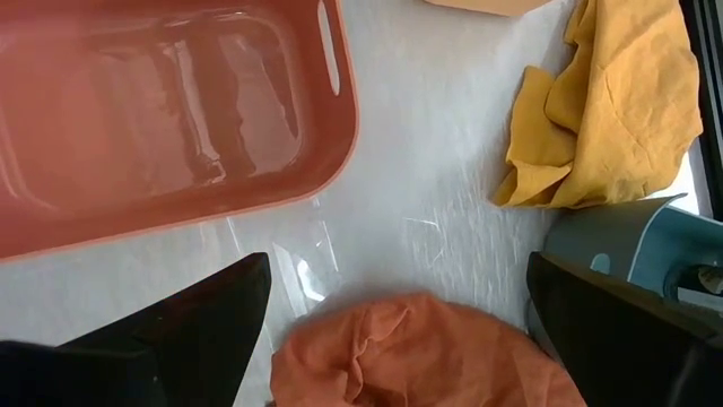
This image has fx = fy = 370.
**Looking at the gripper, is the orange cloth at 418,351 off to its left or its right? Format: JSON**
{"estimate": "right"}

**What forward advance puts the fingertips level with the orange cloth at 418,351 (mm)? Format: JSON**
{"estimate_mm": 168}

